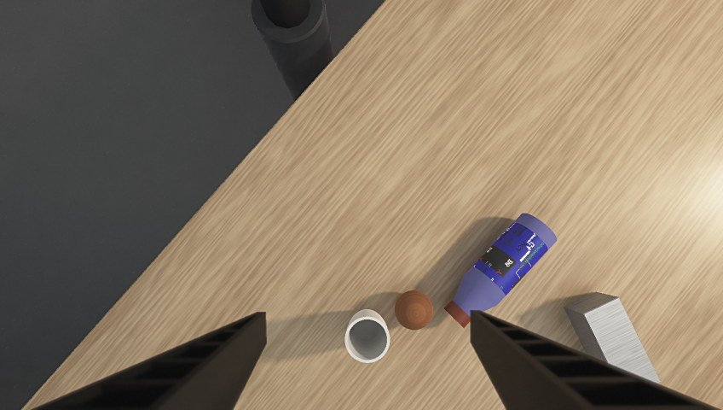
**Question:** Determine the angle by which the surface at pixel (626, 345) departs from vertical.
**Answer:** 90°

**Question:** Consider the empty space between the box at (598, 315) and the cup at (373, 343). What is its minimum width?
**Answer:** 21 centimeters

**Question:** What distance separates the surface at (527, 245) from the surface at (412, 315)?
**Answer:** 14 centimeters

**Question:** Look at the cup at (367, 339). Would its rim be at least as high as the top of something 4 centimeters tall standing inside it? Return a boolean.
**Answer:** True

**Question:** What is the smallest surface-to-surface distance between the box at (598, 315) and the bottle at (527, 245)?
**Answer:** 7 centimeters

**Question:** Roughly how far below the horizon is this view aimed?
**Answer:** 85°

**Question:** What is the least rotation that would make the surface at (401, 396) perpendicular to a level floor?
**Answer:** 90°

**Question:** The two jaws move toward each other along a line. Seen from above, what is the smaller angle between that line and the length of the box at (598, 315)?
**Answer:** 66°

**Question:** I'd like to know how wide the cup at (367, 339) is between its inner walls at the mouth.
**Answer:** 4 centimeters

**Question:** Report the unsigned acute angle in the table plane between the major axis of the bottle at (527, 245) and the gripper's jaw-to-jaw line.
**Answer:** 45°

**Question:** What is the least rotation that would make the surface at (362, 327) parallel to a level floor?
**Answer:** 0°

